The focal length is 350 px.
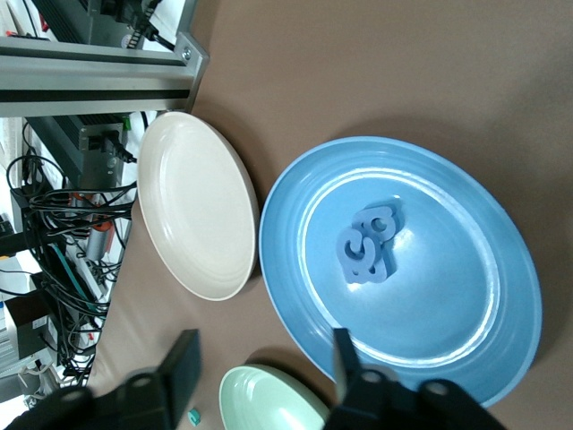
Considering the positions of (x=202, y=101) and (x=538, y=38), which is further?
(x=202, y=101)

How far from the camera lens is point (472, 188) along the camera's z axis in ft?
0.618

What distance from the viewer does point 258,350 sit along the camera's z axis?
15.20 inches

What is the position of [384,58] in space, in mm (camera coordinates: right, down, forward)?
(60, -99, 216)

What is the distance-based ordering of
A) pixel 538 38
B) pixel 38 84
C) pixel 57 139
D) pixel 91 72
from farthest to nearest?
pixel 57 139 → pixel 91 72 → pixel 38 84 → pixel 538 38

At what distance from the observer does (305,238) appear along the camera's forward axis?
0.927ft

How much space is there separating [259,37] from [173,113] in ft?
0.351

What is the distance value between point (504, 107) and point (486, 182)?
0.041m

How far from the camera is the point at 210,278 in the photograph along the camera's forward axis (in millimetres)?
389

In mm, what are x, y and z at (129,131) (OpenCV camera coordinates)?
(-204, -109, 442)

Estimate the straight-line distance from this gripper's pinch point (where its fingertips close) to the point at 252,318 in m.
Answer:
0.222

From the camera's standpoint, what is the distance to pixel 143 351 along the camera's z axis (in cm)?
61.3

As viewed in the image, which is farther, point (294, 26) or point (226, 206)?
point (226, 206)

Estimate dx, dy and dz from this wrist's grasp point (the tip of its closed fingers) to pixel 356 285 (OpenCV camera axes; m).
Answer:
(0.063, -0.007, 0.104)

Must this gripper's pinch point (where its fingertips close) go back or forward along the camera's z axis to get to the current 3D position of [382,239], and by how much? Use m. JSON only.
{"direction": "forward", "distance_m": 0.073}

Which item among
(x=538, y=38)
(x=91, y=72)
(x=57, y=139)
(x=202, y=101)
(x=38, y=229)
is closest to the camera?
(x=538, y=38)

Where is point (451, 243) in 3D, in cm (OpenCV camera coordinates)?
(10.0, 1.6, 21.1)

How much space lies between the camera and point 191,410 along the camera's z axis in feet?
1.753

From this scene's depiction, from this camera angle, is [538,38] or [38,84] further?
[38,84]

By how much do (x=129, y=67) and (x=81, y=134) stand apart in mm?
193

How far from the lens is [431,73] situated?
20.1 cm

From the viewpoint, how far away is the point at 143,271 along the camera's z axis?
523mm

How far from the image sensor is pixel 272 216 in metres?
0.277

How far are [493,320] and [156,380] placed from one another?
187 mm

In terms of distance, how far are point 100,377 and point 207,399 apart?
50.5 centimetres

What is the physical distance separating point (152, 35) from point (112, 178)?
0.227 meters

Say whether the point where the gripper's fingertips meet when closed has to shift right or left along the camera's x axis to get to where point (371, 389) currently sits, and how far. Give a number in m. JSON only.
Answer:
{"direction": "right", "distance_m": 0.036}
